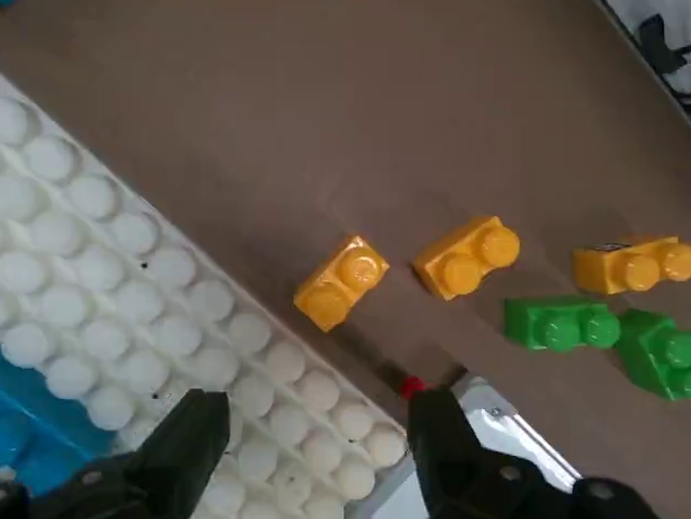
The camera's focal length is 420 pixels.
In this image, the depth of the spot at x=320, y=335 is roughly 31.7 cm.
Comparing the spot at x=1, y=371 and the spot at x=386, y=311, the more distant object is the spot at x=386, y=311.
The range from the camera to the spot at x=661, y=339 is 30.8 cm.
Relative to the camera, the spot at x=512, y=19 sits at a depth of 31.9 cm.
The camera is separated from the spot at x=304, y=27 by 29.8 cm.
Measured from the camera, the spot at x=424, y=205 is 32.0 cm away.
